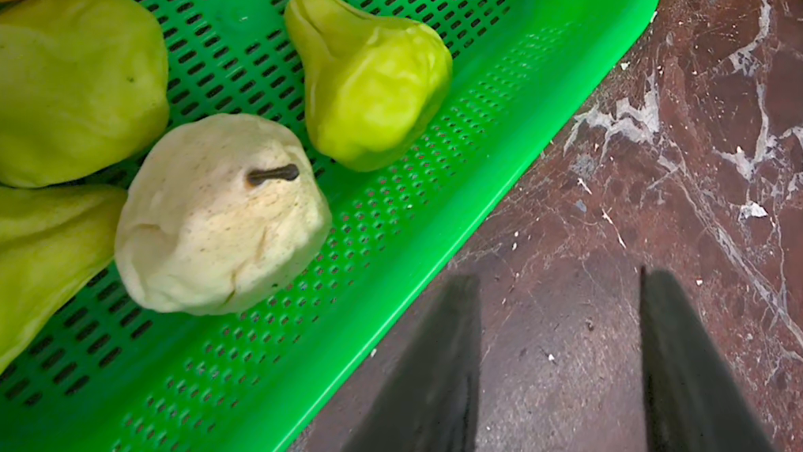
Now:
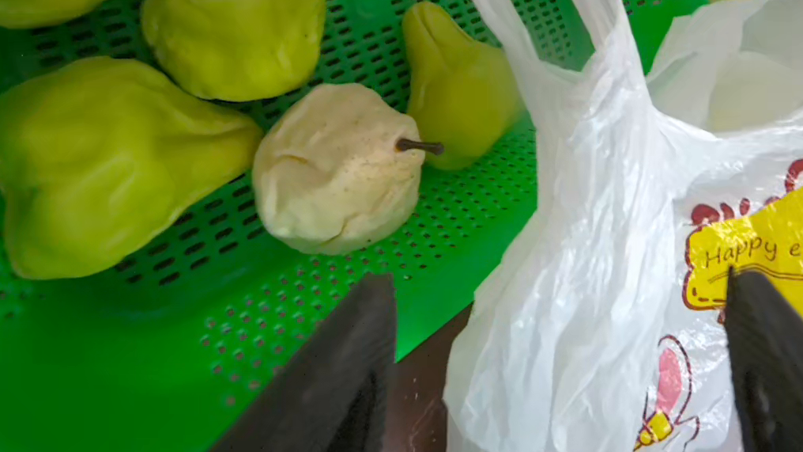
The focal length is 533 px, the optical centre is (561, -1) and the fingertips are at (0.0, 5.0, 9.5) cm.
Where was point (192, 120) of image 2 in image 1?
[16, 221]
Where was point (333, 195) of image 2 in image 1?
[188, 260]
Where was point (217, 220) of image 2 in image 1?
[118, 304]
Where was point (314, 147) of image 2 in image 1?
[156, 210]
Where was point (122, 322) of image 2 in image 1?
[29, 448]
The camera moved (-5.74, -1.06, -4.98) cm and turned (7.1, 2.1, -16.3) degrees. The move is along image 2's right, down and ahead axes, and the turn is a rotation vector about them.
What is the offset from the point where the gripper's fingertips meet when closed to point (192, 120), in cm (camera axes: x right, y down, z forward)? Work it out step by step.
Same point in image 1: (16, 221)
Lens distortion: small
Corrected for the turn = (16, 221) rotated by (-7.1, -2.1, 16.3) degrees = (-105, 129)
Shift in x = -105 − 192 = -297 px
Pixels from centre = -105 − 561 = -666 px
Depth = (focal length × move right − pixels from centre × move ahead) / shift = (533 × (-5.74) − (-666) × (-4.98)) / (-297) = (-3059.42 − 3316.68) / (-297) = -6376.1 / (-297) = 21.5 cm
Right of the camera ≈ -14.9 cm
Down from the camera ≈ 4.6 cm
Offset = (right, down, depth) − fingertips = (-14.9, 4.6, 21.5) − (0.0, 5.0, 9.5) = (-14.9, -0.4, 12.0) cm
Between the fingers? no
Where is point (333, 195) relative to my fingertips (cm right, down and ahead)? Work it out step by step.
Same point in image 1: (188, 260)
Lens distortion: small
Corrected for the turn = (188, 260) rotated by (-7.1, -2.1, 16.3) degrees = (60, 223)
Shift in x = 60 − 333 = -273 px
Pixels from centre = 60 − 561 = -501 px
Depth = (focal length × move right − pixels from centre × move ahead) / shift = (533 × (-5.74) − (-501) × (-4.98)) / (-273) = (-3059.42 − 2494.98) / (-273) = -5554.4 / (-273) = 20.3 cm
Right of the camera ≈ -8.7 cm
Down from the camera ≈ 7.0 cm
Offset = (right, down, depth) − fingertips = (-8.7, 7.0, 20.3) − (0.0, 5.0, 9.5) = (-8.7, 2.0, 10.8) cm
Between the fingers? no
